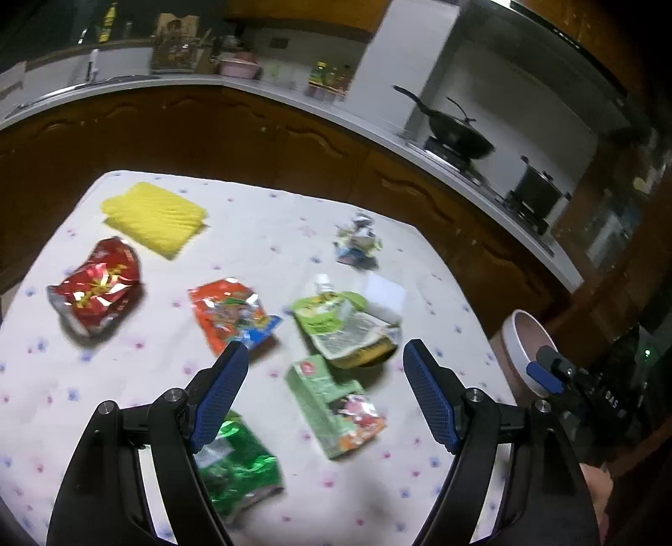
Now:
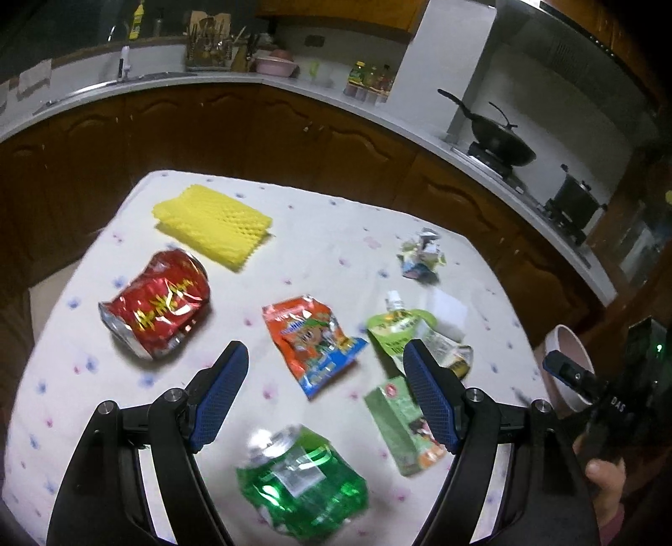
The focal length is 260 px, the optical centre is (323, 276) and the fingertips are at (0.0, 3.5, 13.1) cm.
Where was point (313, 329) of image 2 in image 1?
[230, 308]
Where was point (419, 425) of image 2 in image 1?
[340, 405]
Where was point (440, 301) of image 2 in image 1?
[375, 285]
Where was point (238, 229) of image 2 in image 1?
[175, 221]
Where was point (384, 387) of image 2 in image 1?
[299, 365]
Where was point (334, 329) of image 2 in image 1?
[254, 309]
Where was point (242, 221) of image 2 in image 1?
[179, 213]
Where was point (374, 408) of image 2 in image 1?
[294, 387]
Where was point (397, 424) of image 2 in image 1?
[314, 403]
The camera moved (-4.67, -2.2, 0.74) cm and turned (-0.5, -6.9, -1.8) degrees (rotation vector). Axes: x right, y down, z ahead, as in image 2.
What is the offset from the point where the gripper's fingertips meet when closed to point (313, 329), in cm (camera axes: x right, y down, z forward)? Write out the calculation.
Match in image 1: (230, 308)
Lens distortion: too large to triangulate
Depth by eye ≈ 21.9 cm
Right of the camera = (x - centre x) · depth / focal length = (313 - 323) · 21.9 / 260 = -0.8 cm
Down from the camera = (y - centre y) · depth / focal length = (329 - 276) · 21.9 / 260 = 4.5 cm
From the fingertips = (right, down, depth) - fingertips = (-0.8, 4.5, 21.9) - (0.0, 3.5, 13.1) = (-0.8, 1.0, 8.8) cm
Between the fingers? no
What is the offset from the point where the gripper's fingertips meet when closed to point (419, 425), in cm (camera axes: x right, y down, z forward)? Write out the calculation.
Match in image 1: (340, 405)
Lens distortion: too large to triangulate
Depth by eye ≈ 17.9 cm
Right of the camera ≈ 8.0 cm
Down from the camera ≈ 12.4 cm
From the fingertips = (right, down, depth) - fingertips = (8.0, 12.4, 17.9) - (0.0, 3.5, 13.1) = (8.0, 8.9, 4.8) cm
Between the fingers? no
